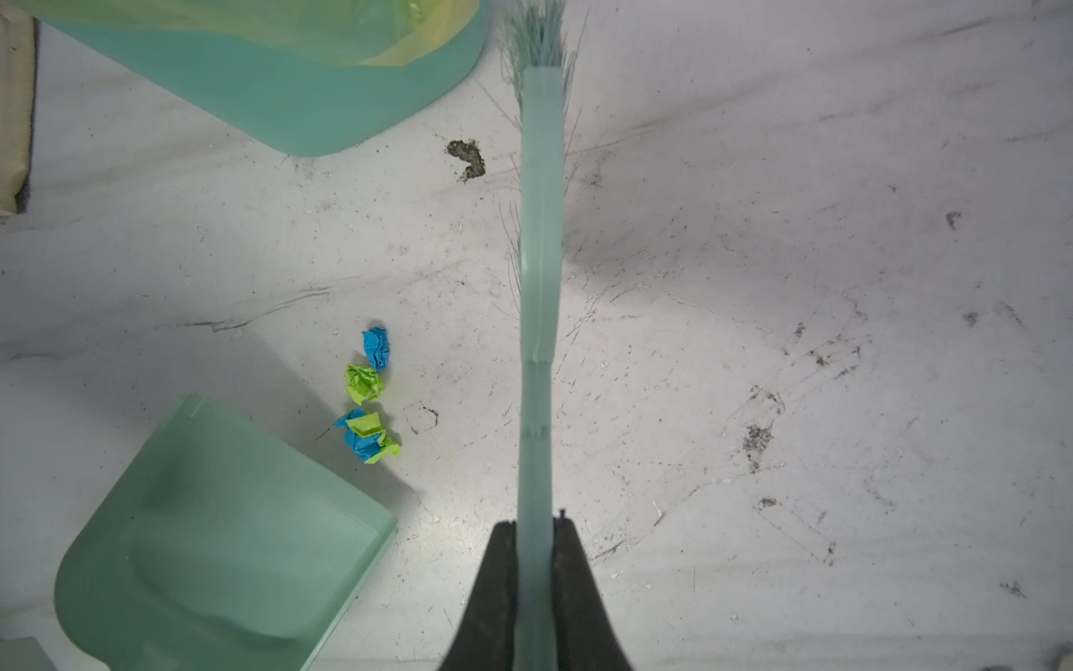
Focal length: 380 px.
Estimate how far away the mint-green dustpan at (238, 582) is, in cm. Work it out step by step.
True span ≈ 14.0 cm
Edges: (108, 495), (324, 639)
Span in pixels = √((324 − 108)² + (639 − 495)²) = 260 px
Distance = focal length × true span / span in pixels = 380 × 14.0 / 260 = 20.5 cm
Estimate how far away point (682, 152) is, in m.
0.244
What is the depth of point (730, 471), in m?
0.233
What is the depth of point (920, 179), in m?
0.228
